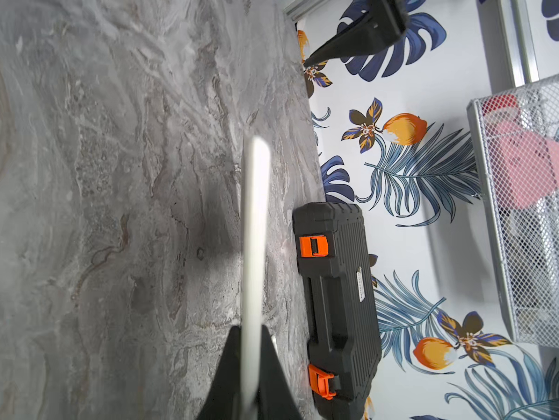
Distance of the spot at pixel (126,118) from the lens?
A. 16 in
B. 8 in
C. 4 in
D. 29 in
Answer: B
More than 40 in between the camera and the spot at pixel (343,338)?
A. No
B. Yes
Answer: A
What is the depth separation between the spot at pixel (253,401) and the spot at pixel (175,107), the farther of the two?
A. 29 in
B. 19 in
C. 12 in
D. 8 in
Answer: D
